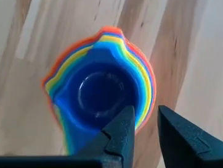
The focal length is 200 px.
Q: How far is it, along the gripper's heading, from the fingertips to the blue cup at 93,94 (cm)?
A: 4.0 cm
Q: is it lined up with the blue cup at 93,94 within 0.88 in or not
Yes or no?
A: No
